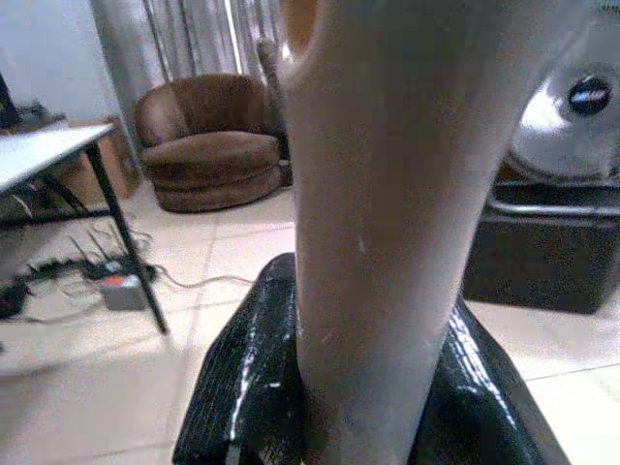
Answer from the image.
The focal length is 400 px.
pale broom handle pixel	[387, 194]
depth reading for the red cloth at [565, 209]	red cloth not visible
